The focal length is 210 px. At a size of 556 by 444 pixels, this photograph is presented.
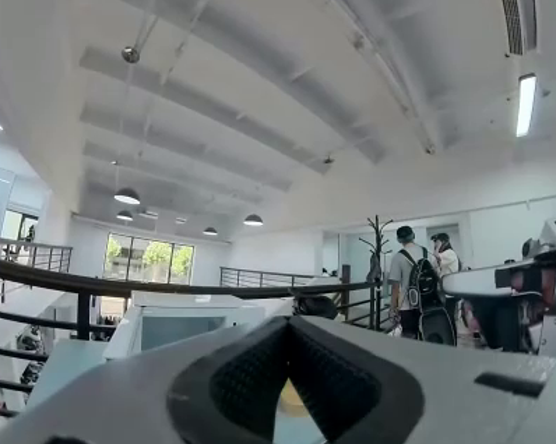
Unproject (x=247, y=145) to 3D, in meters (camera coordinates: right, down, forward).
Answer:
(-0.686, -1.727, 4.602)

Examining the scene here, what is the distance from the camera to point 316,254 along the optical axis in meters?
5.306

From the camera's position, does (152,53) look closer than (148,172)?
Yes

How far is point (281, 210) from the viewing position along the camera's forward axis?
6.350 metres

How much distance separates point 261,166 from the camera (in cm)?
549.3

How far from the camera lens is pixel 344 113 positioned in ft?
11.006

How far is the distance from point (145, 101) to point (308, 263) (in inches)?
199.62

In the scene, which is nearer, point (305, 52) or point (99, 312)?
point (305, 52)

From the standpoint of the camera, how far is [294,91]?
2.759m

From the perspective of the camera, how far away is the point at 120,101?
118.48 inches

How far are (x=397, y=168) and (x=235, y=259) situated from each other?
17.513 feet

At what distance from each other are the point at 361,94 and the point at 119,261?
7213 millimetres

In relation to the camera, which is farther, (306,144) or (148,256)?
(148,256)

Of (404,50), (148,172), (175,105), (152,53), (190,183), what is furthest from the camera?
(190,183)

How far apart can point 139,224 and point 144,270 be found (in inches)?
54.98

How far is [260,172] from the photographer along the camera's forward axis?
572.5 centimetres

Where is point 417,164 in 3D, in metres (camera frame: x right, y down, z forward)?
(2.908, -1.207, 3.856)

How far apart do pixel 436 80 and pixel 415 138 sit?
5.307 feet

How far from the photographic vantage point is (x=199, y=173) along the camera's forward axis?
557.3 centimetres

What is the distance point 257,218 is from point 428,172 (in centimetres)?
416.2

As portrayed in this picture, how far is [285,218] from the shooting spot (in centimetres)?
616.9

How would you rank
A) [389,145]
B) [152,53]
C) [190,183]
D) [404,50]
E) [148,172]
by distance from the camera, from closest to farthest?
1. [404,50]
2. [152,53]
3. [389,145]
4. [148,172]
5. [190,183]

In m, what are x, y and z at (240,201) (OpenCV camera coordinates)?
(-1.221, -0.665, 6.883)
